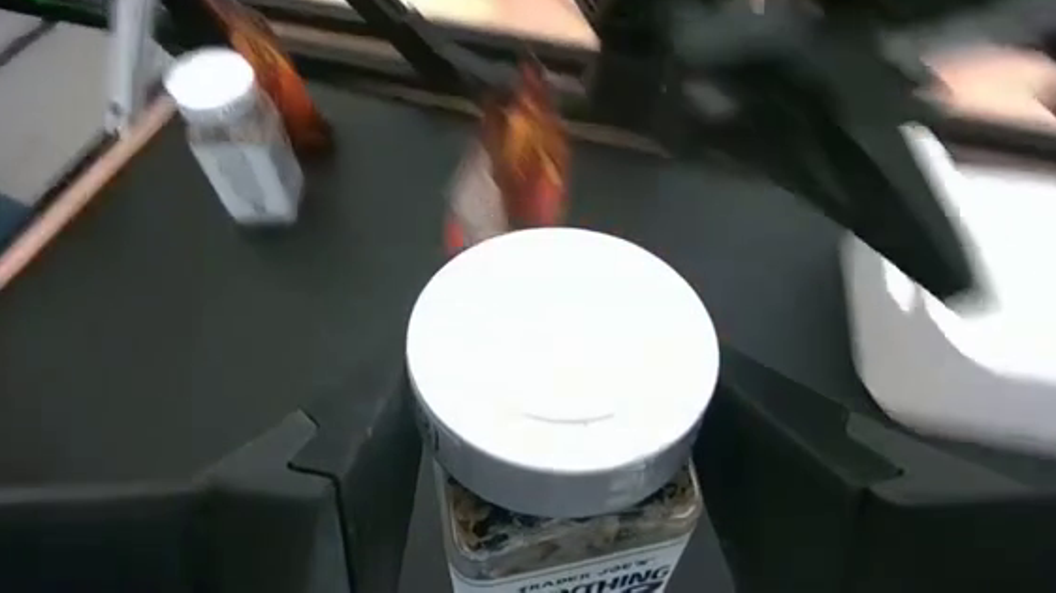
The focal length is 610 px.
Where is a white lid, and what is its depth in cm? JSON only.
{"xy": [211, 74], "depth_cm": 33.6}
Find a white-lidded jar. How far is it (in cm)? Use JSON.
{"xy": [243, 153], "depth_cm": 35.2}
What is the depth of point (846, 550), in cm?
6.2
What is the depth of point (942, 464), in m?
0.06
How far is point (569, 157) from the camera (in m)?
0.44
